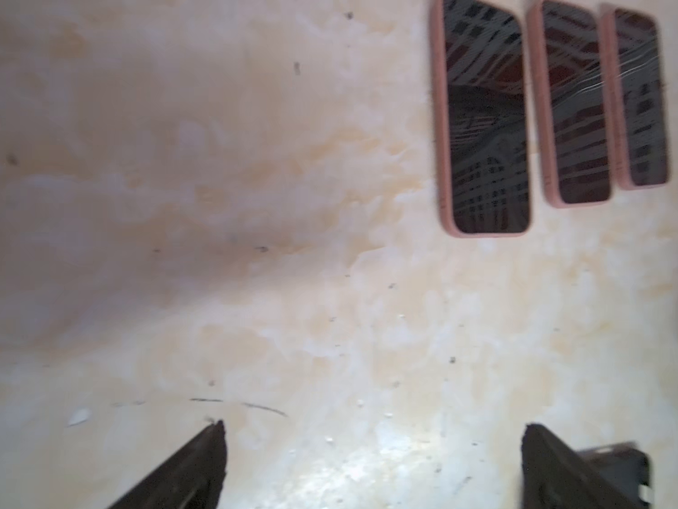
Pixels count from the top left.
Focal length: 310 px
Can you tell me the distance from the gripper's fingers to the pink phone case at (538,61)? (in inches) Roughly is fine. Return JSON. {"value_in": 11}
